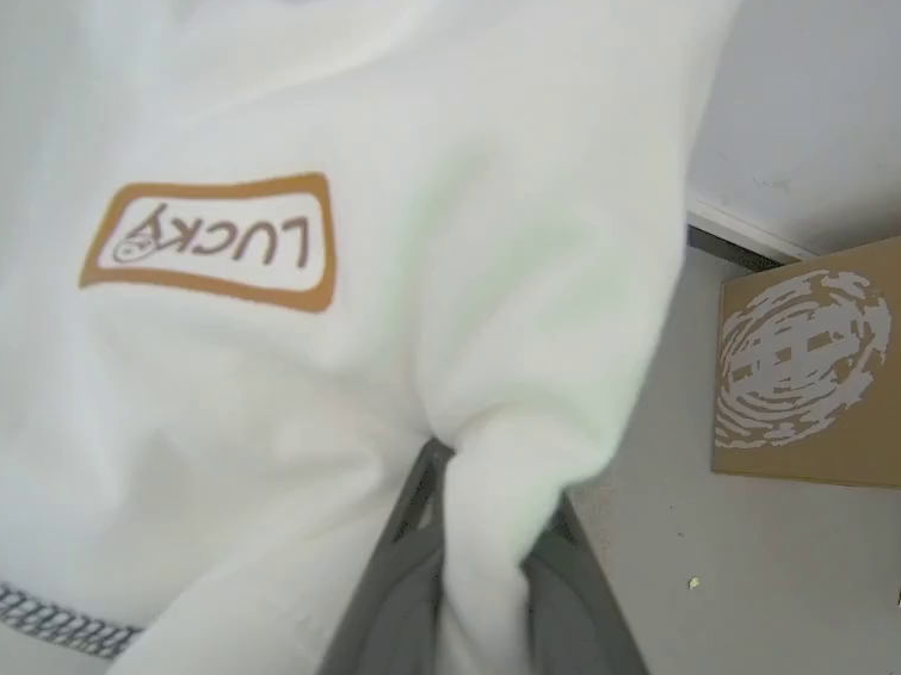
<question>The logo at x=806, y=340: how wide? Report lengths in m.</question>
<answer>0.173 metres</answer>
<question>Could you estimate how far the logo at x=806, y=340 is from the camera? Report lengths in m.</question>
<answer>0.634 metres</answer>
